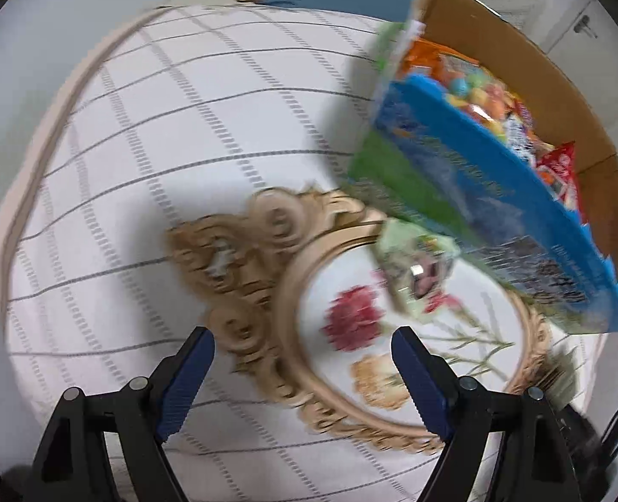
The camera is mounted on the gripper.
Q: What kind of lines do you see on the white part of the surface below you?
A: Thin dark lines cross with dotted-looking bands to form a grid-like pattern.
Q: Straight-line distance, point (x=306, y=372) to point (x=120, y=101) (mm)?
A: Best guess: 263 mm.
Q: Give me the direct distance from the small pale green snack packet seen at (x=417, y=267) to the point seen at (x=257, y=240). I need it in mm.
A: That's roughly 104 mm.
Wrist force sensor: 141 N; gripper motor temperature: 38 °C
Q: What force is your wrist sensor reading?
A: My wrist force sensor reads 141 N.
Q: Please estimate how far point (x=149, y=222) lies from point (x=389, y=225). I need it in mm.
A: Roughly 158 mm.
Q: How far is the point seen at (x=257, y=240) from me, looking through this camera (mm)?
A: The depth is 161 mm.
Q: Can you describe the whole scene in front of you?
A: I'm looking down at a white surface with dark lines and a printed golden ornamental frame around some flowers. An open box with a blue and green side holds brightly coloured packets at the upper right, and a small pale green packet lies next to it. My two gripper fingers reach in from the bottom of the view.
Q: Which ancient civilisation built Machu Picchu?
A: The Inca.
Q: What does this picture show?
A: It shows my two dark gripper fingers above a white patterned surface with a printed ornate frame and flowers, where a small pale green packet lies beside an open box of colourful packets.
